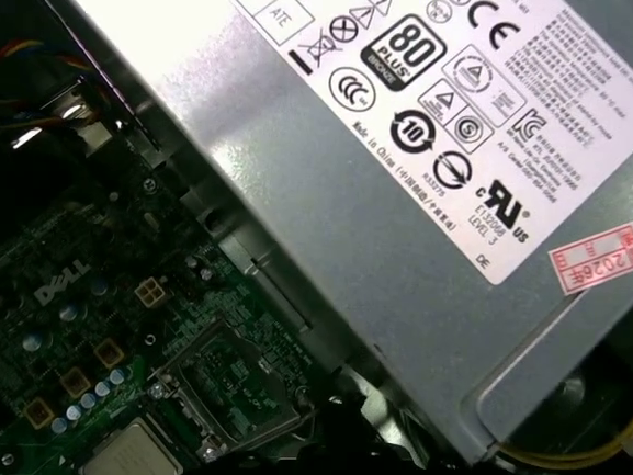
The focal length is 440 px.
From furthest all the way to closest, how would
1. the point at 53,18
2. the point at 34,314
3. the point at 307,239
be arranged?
the point at 34,314, the point at 53,18, the point at 307,239

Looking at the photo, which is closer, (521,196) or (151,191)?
(521,196)

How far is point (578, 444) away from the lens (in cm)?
20.4

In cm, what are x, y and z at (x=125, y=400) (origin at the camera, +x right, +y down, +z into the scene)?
(-8.3, 7.1, 18.5)

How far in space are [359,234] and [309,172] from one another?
0.011m

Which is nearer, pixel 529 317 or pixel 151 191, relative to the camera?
pixel 529 317

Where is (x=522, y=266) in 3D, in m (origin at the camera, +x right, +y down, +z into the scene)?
(0.030, 0.004, 0.064)

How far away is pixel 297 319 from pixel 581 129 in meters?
0.155

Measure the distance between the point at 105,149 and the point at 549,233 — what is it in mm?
174

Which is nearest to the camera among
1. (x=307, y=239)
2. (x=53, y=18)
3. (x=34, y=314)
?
(x=307, y=239)

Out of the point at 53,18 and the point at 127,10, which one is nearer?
the point at 127,10

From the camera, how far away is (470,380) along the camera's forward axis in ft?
0.197

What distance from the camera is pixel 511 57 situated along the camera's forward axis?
0.228ft

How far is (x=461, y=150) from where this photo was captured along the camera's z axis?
0.216 feet

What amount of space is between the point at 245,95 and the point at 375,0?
0.026 metres

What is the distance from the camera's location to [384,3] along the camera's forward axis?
0.069m

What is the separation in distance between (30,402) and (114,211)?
0.296 feet

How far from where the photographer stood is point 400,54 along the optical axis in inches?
2.68

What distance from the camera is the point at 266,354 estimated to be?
0.196 metres

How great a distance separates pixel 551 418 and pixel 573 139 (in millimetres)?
193

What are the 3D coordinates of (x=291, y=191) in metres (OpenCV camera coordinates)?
(-0.004, -0.007, 0.063)

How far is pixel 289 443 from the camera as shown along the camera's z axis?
0.189m

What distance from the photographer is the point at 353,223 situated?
63 mm
